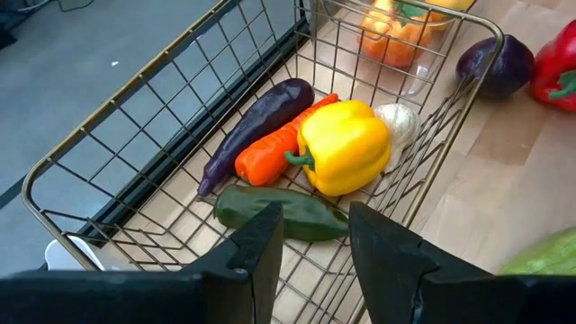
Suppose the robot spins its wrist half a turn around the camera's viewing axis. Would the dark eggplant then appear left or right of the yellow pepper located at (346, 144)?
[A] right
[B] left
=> A
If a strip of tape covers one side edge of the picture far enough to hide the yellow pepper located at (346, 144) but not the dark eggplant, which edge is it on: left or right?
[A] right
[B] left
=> A
